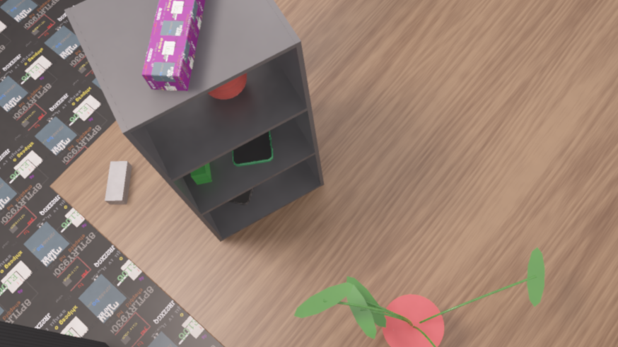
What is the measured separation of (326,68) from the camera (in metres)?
1.31

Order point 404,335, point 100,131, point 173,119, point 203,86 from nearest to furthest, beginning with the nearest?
point 203,86 → point 173,119 → point 404,335 → point 100,131

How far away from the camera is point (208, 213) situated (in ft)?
3.85

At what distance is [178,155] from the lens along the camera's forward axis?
34.11 inches

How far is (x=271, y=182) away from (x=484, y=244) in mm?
457

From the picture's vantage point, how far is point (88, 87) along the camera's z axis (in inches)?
96.00

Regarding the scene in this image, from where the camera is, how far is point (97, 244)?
217.4cm

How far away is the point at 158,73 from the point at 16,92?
210.4 centimetres

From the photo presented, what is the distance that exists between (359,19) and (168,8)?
730 millimetres

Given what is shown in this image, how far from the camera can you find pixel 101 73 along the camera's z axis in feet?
2.38

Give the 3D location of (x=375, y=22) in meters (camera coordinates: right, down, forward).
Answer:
(0.158, -0.360, 1.347)

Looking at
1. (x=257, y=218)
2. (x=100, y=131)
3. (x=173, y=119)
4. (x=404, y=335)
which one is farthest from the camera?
(x=100, y=131)

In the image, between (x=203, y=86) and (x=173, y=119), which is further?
(x=173, y=119)

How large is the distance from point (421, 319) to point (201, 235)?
483mm

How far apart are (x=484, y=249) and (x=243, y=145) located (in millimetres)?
522

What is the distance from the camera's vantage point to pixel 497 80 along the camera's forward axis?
1.26 metres

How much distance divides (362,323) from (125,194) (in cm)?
60.9

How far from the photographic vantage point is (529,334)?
41.92 inches

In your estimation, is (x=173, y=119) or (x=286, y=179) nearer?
(x=173, y=119)

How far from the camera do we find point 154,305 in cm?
206.9

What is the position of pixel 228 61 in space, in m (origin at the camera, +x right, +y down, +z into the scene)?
(-0.103, -0.142, 0.715)

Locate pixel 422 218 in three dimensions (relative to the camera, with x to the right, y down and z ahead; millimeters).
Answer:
(234, 93, 1163)
